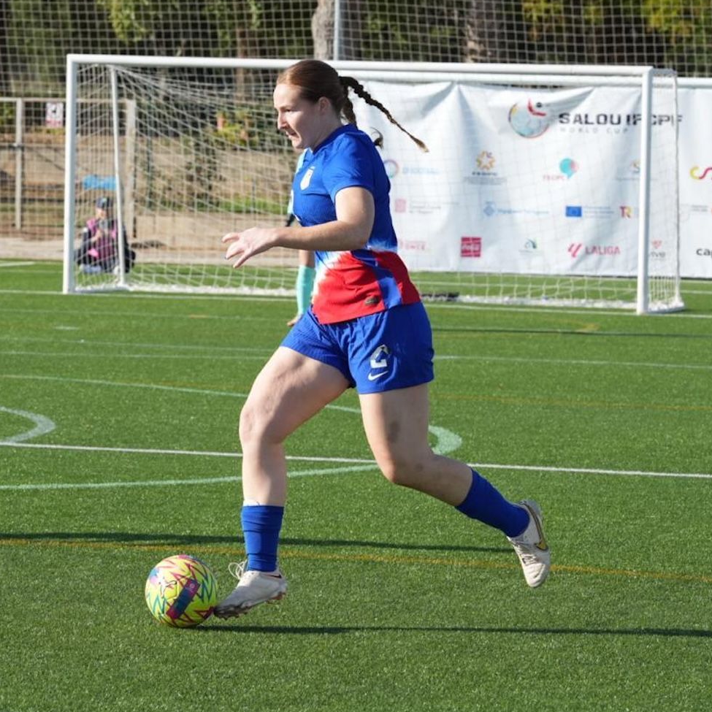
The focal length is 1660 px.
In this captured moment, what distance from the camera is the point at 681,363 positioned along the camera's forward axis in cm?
1444

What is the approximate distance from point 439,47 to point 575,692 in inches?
1076

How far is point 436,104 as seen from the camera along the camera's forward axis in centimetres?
2138

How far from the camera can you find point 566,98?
71.1 ft

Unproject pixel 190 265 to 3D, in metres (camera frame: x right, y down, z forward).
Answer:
(-2.48, -1.35, 24.71)

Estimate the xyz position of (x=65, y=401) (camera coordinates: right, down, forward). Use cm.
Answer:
(-200, 31, 1139)

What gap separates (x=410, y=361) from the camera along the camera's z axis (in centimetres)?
558

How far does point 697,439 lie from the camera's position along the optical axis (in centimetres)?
1013

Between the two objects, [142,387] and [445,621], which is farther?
[142,387]

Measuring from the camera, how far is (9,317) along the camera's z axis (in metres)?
17.5

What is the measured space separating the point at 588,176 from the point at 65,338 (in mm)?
8529

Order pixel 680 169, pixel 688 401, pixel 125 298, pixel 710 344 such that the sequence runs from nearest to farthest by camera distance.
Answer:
1. pixel 688 401
2. pixel 710 344
3. pixel 125 298
4. pixel 680 169

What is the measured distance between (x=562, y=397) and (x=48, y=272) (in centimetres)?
1474

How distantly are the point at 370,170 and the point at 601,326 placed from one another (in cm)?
1261

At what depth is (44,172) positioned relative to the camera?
3879 centimetres

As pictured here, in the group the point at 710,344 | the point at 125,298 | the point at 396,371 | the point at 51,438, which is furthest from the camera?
the point at 125,298

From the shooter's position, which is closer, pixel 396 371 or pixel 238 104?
pixel 396 371

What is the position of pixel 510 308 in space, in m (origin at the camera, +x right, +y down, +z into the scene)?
(1.88, -0.58, 20.14)

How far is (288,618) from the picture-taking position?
224 inches

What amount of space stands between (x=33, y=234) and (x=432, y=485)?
1166 inches

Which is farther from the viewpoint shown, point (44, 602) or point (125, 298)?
point (125, 298)

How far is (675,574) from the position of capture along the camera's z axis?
21.3 ft

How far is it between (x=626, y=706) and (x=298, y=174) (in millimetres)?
2137
